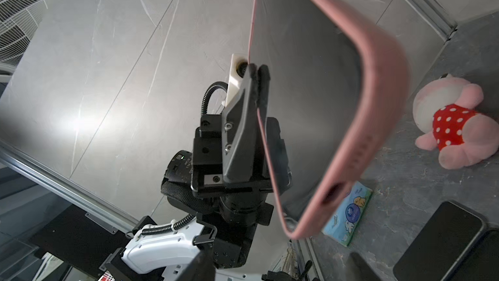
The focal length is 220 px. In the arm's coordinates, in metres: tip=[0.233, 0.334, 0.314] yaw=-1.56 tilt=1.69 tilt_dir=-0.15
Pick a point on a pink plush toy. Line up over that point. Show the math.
Pink plush toy: pixel (456, 125)
Spot straight below the gripper: below the picture
Error right in the picture ≈ 0.171 m
Error up in the picture ≈ 0.263 m
Picture right, in the arm's axes = (cos(yaw), sin(yaw)) = (cos(-1.56), sin(-1.56)) = (0.011, -1.000)
Picture up, in the arm's axes = (-sin(yaw), cos(yaw)) = (1.000, 0.011)
Move = error right × picture right + error up × picture up = 0.171 × (0.011, -1.000) + 0.263 × (1.000, 0.011) = (0.265, -0.168) m
Target = tip + move = (0.233, 0.334) + (0.265, -0.168) = (0.498, 0.166) m
Length of the move = √(0.265² + (-0.168)²) = 0.314 m
Already lined up (within 0.02 m)? 0.314 ≥ 0.02, so no
